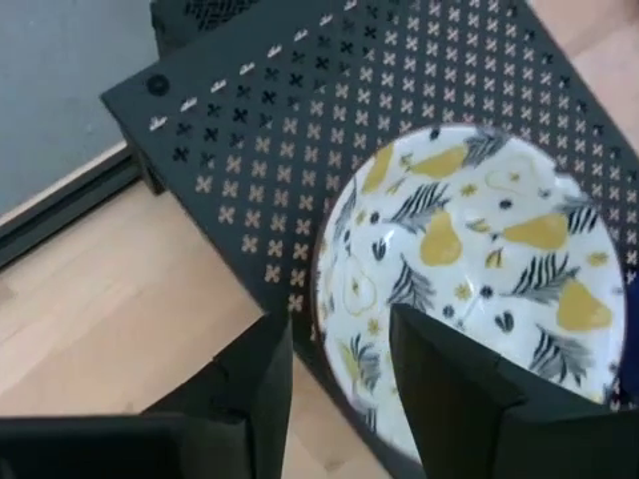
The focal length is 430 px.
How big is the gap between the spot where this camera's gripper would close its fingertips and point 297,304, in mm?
81

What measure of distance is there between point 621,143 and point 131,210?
1.016 feet

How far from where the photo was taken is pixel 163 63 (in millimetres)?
184

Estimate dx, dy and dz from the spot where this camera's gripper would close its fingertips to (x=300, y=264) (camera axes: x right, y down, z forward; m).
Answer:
(-0.013, -0.009, 0.082)

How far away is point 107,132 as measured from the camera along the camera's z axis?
30.7 cm

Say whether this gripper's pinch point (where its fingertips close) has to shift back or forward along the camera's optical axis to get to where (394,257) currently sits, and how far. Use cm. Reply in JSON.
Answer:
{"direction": "forward", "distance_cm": 9.0}

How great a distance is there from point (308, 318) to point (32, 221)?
0.672 ft

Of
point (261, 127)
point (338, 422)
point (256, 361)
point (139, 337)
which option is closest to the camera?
point (256, 361)

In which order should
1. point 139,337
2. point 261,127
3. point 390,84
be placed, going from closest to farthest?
point 261,127, point 390,84, point 139,337

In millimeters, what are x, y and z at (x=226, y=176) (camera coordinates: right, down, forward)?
(-41, -28, 188)

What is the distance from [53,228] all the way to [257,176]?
171 mm

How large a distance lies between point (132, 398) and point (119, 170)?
0.514 feet

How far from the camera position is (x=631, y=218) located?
0.785 feet

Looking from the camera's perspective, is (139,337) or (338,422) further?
(338,422)

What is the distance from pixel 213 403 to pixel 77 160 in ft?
0.98

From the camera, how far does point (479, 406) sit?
0.211 ft

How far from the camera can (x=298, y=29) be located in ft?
0.68

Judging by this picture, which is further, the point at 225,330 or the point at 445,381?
the point at 225,330

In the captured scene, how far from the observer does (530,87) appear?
0.781 ft

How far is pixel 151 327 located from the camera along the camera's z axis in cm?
29.5

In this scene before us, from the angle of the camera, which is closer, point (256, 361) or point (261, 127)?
point (256, 361)

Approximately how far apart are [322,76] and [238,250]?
93 millimetres

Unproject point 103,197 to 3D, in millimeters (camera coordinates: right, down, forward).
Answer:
(-150, -29, 290)

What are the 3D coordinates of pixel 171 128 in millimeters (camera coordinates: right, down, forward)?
(-64, -48, 182)

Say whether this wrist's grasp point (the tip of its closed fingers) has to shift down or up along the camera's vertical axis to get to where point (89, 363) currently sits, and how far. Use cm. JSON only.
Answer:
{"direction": "down", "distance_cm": 6.4}

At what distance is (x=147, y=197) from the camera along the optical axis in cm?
30.7

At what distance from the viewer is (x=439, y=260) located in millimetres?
205
